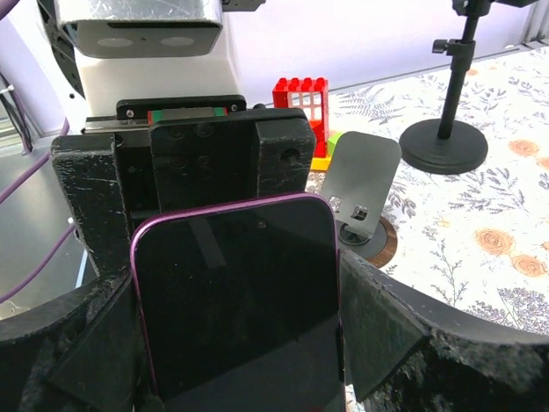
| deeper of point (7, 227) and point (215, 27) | point (7, 227) |
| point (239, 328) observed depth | 12.9cm |
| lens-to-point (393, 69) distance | 73.0cm |
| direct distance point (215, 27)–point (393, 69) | 70.4cm |
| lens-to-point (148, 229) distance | 11.2cm |
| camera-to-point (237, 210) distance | 12.1cm |
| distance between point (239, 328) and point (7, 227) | 56.8cm |
